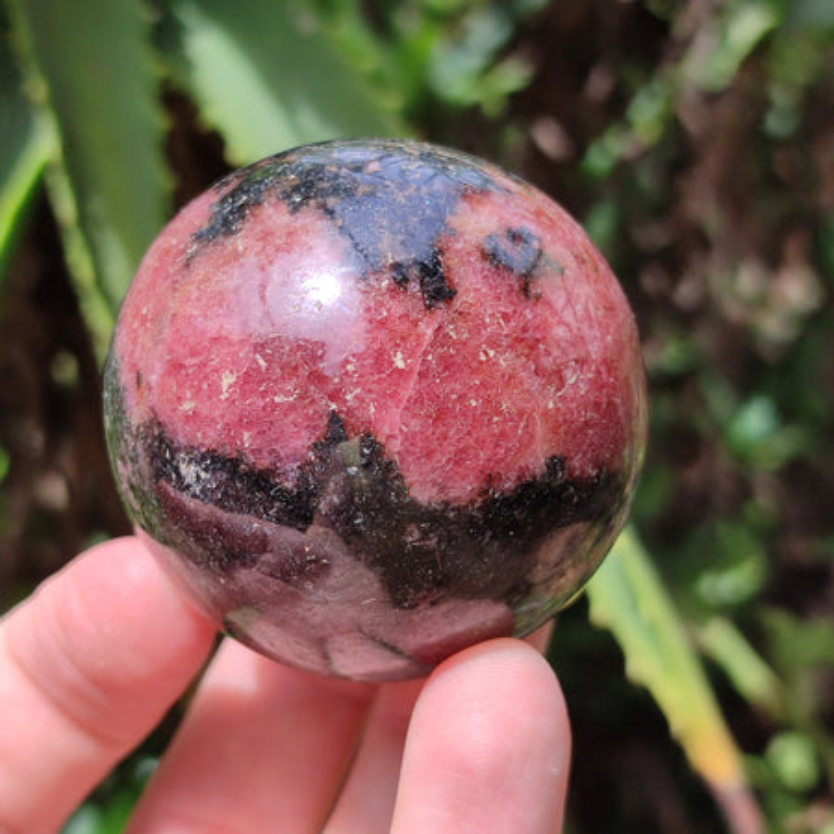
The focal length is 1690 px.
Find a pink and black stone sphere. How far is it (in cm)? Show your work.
Position in the image: (375, 404)
Opposite edges: (145, 264), (608, 545)
Apparent span = √((608 − 145)² + (545 − 264)²) = 542 px
Actual span ≈ 5.7 cm
Distance = focal length × actual span ÷ apparent span = 1690 × 5.7 ÷ 542 = 17.8 cm
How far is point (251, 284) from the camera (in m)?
0.18
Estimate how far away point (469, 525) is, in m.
0.17
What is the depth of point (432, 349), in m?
0.17
